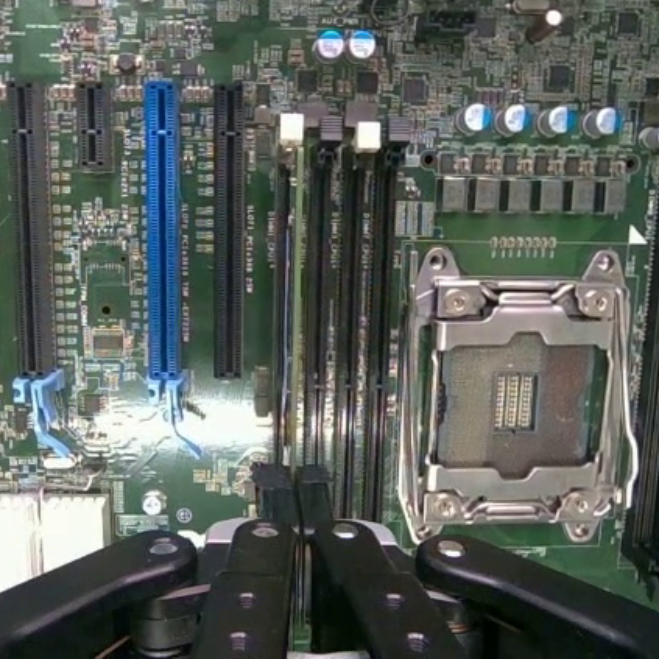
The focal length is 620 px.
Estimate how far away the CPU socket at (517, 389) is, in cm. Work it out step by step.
True span: about 8.3 cm
Edges: (517, 279), (517, 521)
Apparent span = 521 - 279 = 242 px
Depth = focal length * true span / apparent span = 620 * 8.3 / 242 = 21.3 cm
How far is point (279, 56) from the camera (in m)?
0.190
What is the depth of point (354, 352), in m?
0.202
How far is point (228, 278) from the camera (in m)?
0.196
